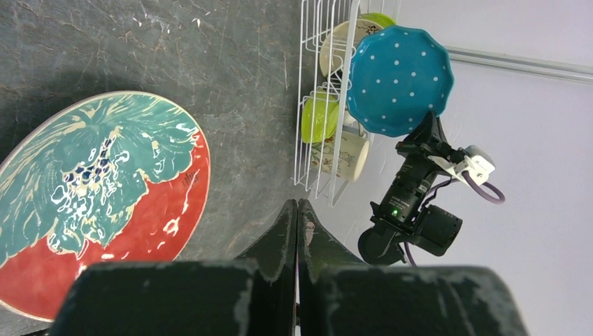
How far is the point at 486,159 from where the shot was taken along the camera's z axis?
0.405m

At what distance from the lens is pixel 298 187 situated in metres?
0.757

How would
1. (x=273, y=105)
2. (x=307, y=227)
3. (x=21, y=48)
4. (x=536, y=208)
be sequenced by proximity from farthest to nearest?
(x=536, y=208)
(x=273, y=105)
(x=21, y=48)
(x=307, y=227)

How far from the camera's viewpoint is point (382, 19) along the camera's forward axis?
612 mm

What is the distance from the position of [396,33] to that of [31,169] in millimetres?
526

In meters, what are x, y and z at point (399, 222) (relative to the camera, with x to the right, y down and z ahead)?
(0.157, 0.084, 0.480)

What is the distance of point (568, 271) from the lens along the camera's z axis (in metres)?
0.685

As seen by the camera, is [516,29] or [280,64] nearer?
[280,64]

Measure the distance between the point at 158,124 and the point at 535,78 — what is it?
0.923m

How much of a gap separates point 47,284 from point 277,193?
1.438ft

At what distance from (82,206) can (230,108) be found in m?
0.217

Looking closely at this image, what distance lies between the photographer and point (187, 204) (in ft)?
1.194

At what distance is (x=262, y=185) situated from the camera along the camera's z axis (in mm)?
575

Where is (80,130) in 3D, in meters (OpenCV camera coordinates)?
(-0.172, -0.030, 0.233)

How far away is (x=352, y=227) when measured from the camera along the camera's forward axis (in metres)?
0.843

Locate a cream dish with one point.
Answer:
(343, 45)

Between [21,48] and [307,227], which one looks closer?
[307,227]

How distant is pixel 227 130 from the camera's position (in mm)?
427
